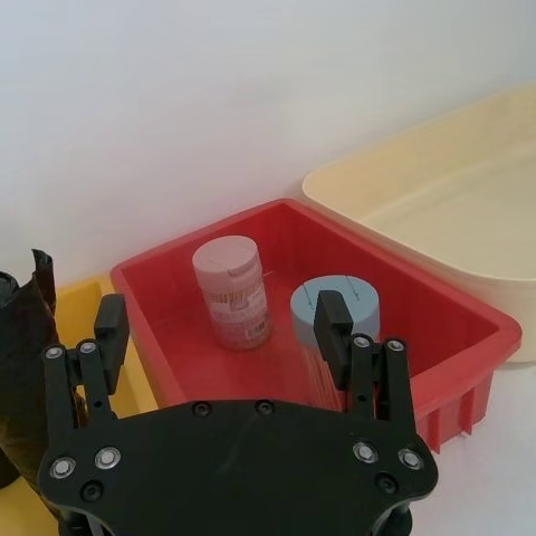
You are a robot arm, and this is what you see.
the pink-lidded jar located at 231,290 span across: 4.9 centimetres
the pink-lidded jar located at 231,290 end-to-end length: 9.6 centimetres
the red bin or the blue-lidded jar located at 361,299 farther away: the blue-lidded jar
